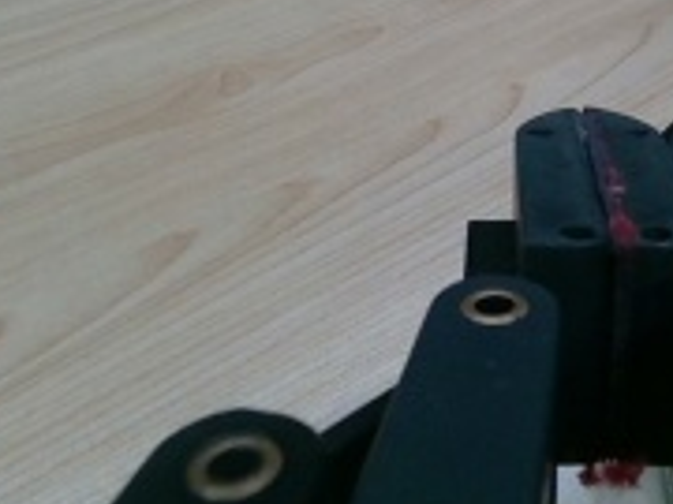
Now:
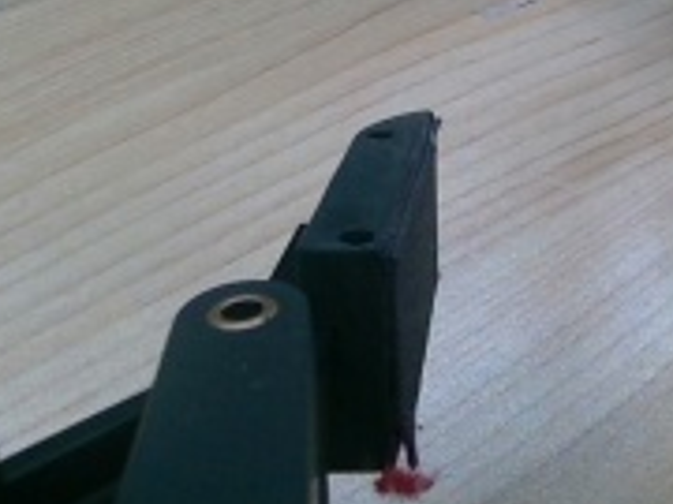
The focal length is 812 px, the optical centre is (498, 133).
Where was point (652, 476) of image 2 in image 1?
out of view
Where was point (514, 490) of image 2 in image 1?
out of view
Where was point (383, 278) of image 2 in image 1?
on the gripper
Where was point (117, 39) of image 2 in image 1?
out of view
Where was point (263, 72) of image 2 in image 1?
out of view
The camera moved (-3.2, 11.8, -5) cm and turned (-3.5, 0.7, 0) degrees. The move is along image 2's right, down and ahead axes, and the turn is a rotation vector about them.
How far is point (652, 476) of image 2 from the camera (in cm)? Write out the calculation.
Match in image 1: out of view, so can't triangulate
Depth by eye ≈ 12.8 cm
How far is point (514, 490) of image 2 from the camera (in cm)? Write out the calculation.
Match in image 1: out of view, so can't triangulate
Depth by eye ≈ 12.6 cm
